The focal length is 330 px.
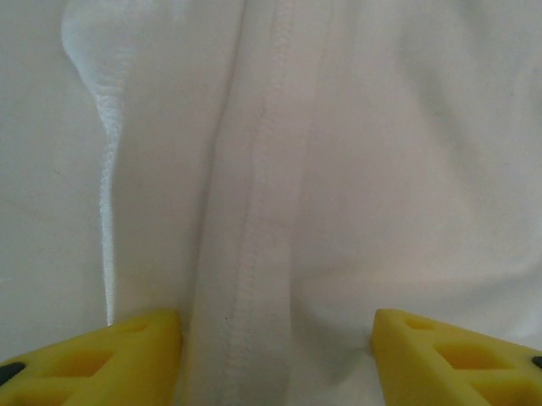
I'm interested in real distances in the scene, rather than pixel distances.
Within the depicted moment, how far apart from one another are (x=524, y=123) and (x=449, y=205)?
46mm

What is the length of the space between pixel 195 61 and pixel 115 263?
61 mm

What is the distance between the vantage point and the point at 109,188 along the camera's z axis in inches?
3.57

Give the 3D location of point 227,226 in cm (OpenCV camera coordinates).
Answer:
(-1.2, 0.7, 9.3)

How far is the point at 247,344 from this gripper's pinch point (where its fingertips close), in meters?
0.01

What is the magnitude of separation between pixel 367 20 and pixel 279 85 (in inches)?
1.50

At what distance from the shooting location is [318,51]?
10.4 cm

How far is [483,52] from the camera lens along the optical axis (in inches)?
4.69

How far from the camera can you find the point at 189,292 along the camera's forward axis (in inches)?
3.83

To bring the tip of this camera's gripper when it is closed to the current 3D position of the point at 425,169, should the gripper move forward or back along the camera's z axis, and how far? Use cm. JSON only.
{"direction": "forward", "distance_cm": 2.1}

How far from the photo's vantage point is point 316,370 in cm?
10.7

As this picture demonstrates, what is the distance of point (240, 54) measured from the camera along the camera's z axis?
3.86 inches

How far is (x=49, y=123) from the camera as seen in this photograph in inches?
3.41

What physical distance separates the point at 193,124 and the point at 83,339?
0.06 m

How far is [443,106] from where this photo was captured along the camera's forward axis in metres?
0.12

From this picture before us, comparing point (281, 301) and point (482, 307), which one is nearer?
point (281, 301)

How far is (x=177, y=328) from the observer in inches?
3.63

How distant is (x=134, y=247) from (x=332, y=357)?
0.07 m

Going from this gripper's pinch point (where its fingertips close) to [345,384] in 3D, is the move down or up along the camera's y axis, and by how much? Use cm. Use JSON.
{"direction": "down", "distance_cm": 2.5}

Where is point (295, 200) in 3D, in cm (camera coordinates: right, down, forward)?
(0.7, -0.1, 10.1)

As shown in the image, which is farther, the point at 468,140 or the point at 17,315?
the point at 468,140

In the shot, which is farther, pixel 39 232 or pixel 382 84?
pixel 382 84

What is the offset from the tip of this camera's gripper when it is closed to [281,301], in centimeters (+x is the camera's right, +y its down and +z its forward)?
(0.1, -0.5, 0.7)

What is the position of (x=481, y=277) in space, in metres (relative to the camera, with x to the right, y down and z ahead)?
(0.077, 0.028, 0.121)

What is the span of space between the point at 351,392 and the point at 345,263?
0.141ft
